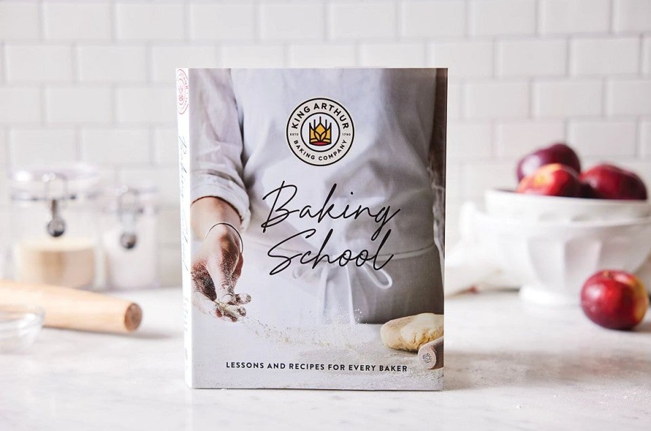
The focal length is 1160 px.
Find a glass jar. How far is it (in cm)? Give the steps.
Position in the image: (54, 225)
Edge pixels: (53, 167), (57, 284)
Apparent size = sqrt((57 - 53)^2 + (284 - 167)^2) = 117 px
Real size ≈ 13.6 cm
Depth = focal length * real size / apparent size = 1160 * 13.6 / 117 = 134.8 cm
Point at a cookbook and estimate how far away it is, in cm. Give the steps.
Position in the image: (312, 226)
Edge pixels: (306, 71), (320, 385)
Apparent size = sqrt((320 - 306)^2 + (385 - 71)^2) = 314 px
Real size ≈ 25.7 cm
Depth = focal length * real size / apparent size = 1160 * 25.7 / 314 = 94.9 cm
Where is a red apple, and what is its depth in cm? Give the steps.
Position in the image: (547, 159)
Edge pixels: (517, 166), (576, 154)
Apparent size = sqrt((576 - 517)^2 + (166 - 154)^2) = 60 px
Real size ≈ 6.8 cm
Depth = focal length * real size / apparent size = 1160 * 6.8 / 60 = 131.5 cm
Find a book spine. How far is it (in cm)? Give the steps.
Position in the image: (184, 209)
Edge pixels: (182, 68), (190, 385)
Apparent size = sqrt((190 - 182)^2 + (385 - 68)^2) = 317 px
Real size ≈ 26.1 cm
Depth = focal length * real size / apparent size = 1160 * 26.1 / 317 = 95.5 cm
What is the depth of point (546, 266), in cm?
125.3
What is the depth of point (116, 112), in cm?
141.2
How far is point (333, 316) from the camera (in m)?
0.955
